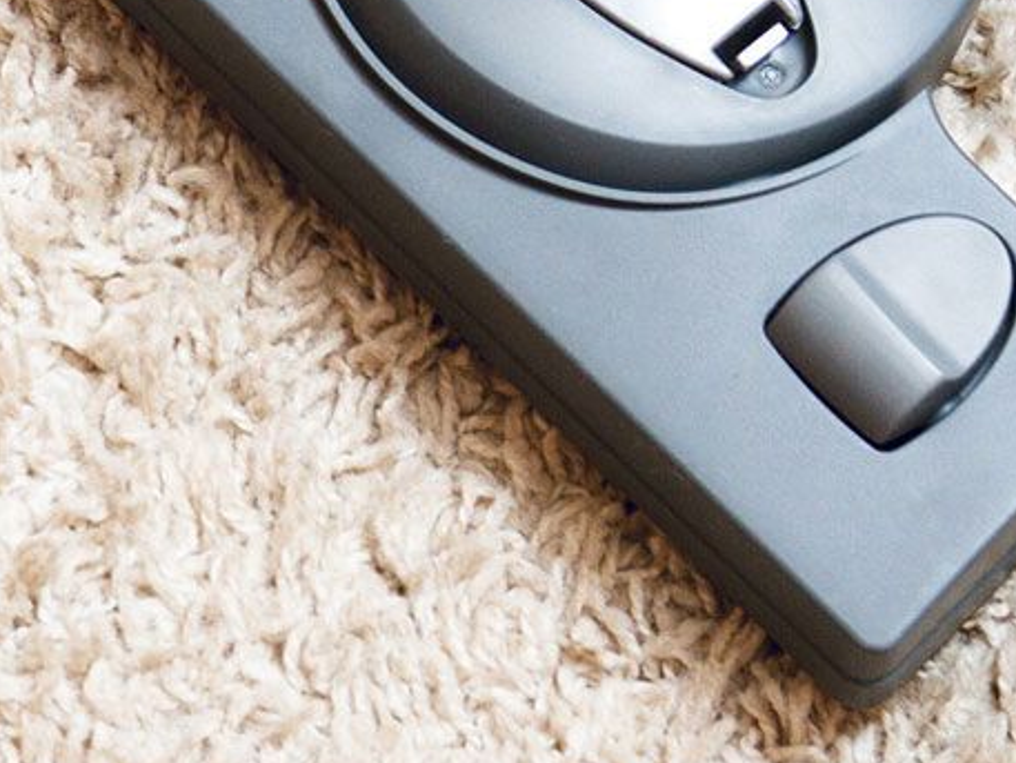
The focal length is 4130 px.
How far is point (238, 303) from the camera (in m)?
0.821
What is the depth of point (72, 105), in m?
0.829
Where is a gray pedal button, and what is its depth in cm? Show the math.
Pixel: (901, 323)
Opposite edges: (810, 383), (1005, 248)
Apparent size = √((1005 - 810)² + (383 - 248)²) = 237 px
True size ≈ 4.5 cm
Depth = focal length × true size / apparent size = 4130 × 4.5 / 237 = 78.4 cm
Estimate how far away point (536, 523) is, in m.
0.811
